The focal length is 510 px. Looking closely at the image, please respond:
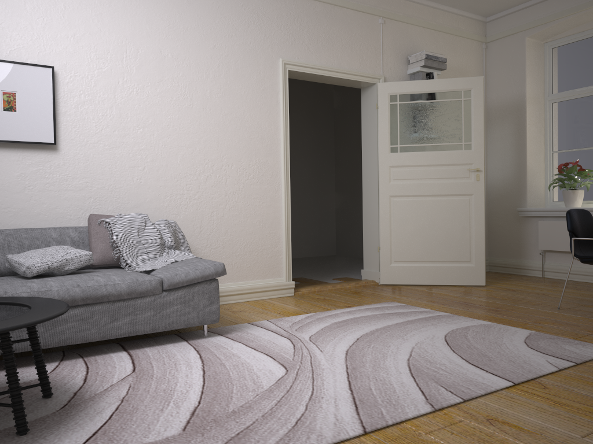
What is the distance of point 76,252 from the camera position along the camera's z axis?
3225 millimetres

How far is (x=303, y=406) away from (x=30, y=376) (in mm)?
1469

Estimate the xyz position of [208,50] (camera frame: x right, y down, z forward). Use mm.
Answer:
(-947, -1510, 4483)

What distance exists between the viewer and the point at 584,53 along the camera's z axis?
5893mm

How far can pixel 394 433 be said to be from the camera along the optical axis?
1899mm

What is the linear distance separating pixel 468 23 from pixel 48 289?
18.4 ft

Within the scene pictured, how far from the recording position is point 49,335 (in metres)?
2.79

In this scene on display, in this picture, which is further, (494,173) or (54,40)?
(494,173)

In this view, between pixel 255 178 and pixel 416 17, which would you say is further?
pixel 416 17

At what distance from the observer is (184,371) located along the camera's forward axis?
2647 millimetres

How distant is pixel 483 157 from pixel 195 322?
3461 mm

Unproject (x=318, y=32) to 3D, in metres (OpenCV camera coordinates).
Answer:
(0.01, -1.89, 5.11)

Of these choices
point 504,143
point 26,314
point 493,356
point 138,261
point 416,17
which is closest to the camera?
point 26,314

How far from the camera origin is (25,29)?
12.2 ft

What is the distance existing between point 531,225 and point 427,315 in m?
2.82

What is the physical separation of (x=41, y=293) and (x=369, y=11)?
4.26m

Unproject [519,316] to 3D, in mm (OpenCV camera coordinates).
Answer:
(1525, 710, 3869)

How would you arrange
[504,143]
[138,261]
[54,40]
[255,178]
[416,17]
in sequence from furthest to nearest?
[504,143] → [416,17] → [255,178] → [54,40] → [138,261]

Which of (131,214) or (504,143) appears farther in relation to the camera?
(504,143)

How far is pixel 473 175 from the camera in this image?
5.31 metres

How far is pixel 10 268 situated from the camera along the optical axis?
10.6 ft

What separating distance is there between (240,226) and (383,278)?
174cm

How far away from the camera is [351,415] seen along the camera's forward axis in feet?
6.72
